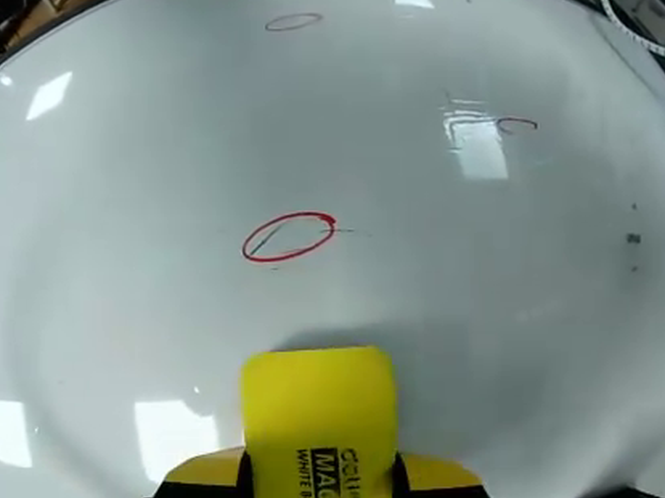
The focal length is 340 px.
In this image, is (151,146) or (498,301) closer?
(498,301)

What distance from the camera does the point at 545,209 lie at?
0.152 metres

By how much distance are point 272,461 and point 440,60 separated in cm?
22.6

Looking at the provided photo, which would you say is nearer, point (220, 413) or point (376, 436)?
point (376, 436)

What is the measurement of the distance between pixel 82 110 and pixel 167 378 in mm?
189

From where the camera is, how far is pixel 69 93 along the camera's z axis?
17.7cm

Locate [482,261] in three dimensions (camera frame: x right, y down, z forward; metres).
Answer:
(0.067, 0.003, 0.141)

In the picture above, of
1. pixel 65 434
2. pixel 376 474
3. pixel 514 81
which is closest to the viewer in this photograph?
pixel 376 474

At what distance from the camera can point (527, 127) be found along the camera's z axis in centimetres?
17.0

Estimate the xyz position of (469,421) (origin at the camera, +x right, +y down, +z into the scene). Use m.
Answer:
(0.058, 0.069, 0.119)

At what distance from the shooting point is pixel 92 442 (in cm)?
10.7

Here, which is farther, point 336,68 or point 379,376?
point 336,68

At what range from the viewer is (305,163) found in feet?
0.503

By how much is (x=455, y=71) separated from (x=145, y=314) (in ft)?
0.707

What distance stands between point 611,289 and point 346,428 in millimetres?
164

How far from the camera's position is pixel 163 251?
0.138 m

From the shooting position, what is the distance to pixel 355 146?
0.157m

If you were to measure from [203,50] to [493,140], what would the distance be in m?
0.183

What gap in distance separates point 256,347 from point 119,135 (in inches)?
5.72

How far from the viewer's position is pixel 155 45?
188 millimetres

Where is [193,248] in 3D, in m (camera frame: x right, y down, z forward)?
(-0.060, -0.002, 0.139)

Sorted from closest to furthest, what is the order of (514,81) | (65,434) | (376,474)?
1. (376,474)
2. (65,434)
3. (514,81)

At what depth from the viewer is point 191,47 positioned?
0.185 meters
